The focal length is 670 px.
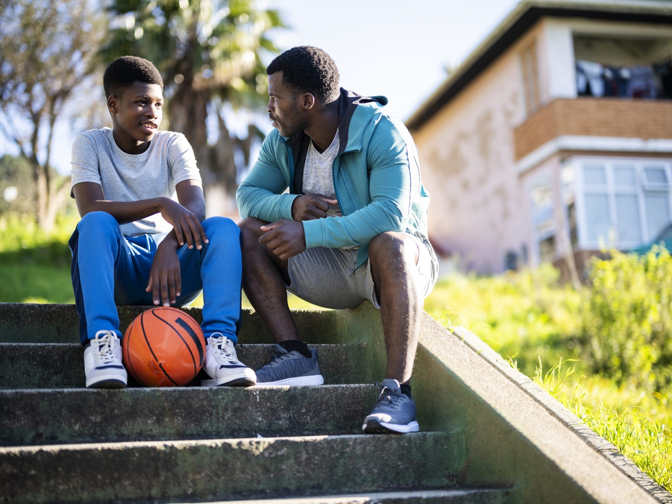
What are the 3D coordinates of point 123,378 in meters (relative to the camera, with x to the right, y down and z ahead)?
(-0.85, 0.50, 2.69)

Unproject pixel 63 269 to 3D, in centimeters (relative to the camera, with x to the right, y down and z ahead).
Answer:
(-573, 38, 1412)

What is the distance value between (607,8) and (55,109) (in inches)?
543

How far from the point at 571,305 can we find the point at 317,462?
7.09 meters

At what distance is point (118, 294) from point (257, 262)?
0.77 m

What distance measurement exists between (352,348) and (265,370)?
23.8 inches

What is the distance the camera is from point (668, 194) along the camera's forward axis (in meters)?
15.0

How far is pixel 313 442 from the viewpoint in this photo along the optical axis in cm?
259

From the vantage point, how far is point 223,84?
16.2m

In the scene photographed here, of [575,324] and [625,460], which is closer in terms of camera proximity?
[625,460]

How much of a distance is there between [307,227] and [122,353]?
99 centimetres

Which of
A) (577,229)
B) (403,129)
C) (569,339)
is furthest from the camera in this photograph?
(577,229)

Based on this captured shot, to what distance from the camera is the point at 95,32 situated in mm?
17532

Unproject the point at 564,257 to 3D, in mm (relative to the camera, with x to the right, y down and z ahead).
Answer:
(4766, 112, 14067)

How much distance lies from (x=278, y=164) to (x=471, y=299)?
24.7 ft

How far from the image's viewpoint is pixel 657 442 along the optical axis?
3448mm

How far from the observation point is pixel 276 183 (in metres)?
3.78

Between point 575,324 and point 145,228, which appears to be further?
point 575,324

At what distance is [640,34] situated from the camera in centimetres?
1573

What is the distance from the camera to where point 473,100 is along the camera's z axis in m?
18.4

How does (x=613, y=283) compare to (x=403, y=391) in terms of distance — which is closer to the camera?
(x=403, y=391)

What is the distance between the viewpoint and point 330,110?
138 inches

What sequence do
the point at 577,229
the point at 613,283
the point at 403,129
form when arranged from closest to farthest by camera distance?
the point at 403,129 < the point at 613,283 < the point at 577,229
